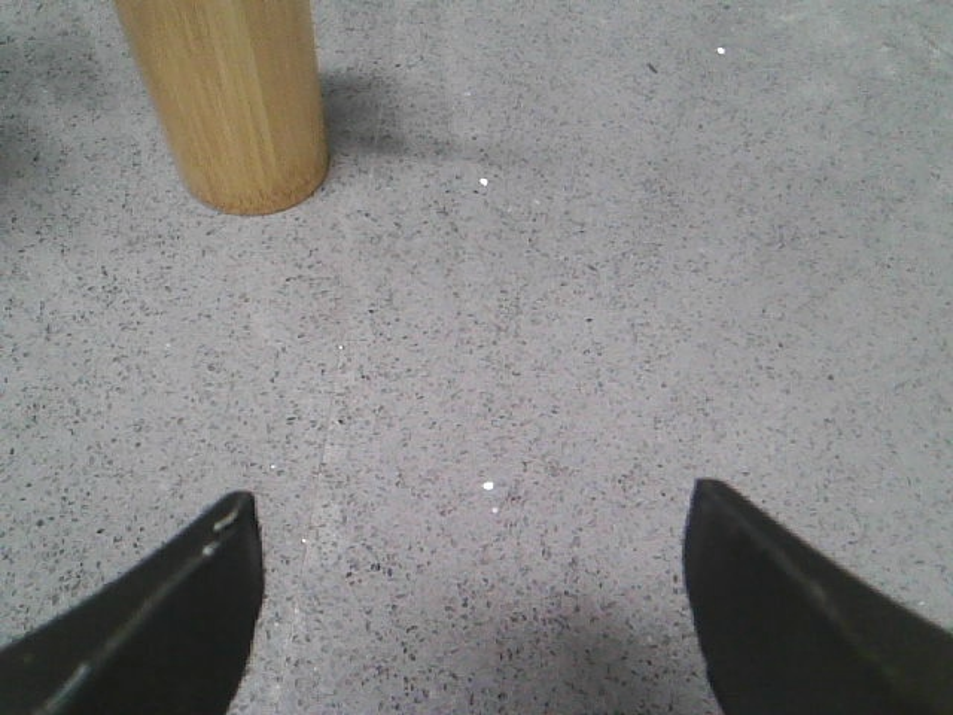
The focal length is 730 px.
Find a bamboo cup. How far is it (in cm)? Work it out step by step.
Location: (225, 97)
Edges: (157, 111), (320, 93)
Apparent span = √((320 − 157)² + (111 − 93)²) = 164 px
Actual span ≈ 7.2 cm
Depth = focal length × actual span ÷ apparent span = 730 × 7.2 ÷ 164 = 32.0 cm
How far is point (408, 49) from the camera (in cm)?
46.7
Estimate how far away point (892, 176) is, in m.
0.436
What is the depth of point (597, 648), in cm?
28.0
